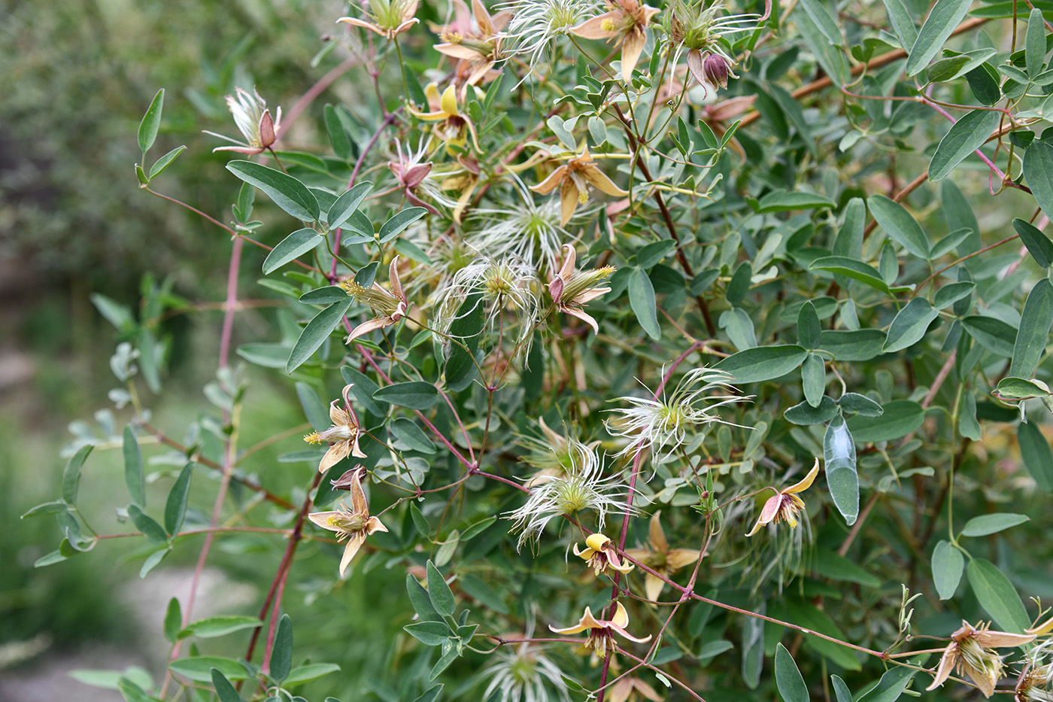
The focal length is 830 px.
1. If I'm looking through this camera, how far away is the wilted flower seen at (672,412) in mm? No need to be exact. Format: JSON
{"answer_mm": 342}
2. What's the camera's distance to the surface at (960,326) in mm? No need to be exact. Format: JSON
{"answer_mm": 365}
3. How much distance separates the camera from the green leaf seen at (842,469) in mm? No need to be exact. Format: JSON
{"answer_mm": 324}
4. Find the depth of the bell-shaped flower seen at (350,522). (Unit: mm) No need to be exact. Format: JSON
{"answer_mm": 324}
5. does the yellow flower seen at (976,656) exceed 590 millimeters in distance from the camera
Format: JSON
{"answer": false}
